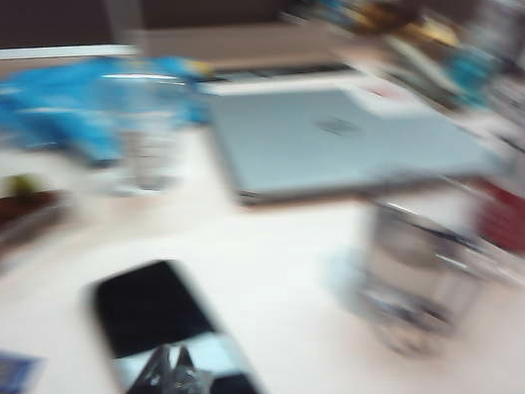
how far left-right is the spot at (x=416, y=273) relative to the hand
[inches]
right by 6.0
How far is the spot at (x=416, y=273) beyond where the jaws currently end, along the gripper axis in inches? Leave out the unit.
7.5
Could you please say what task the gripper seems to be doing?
The gripper seems to be reaching for the black phone on the table.
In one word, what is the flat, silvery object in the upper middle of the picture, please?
Laptop
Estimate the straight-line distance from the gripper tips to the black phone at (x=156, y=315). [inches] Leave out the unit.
10.4
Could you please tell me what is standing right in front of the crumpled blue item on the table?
A clear glass is standing right in front of the crumpled blue item.
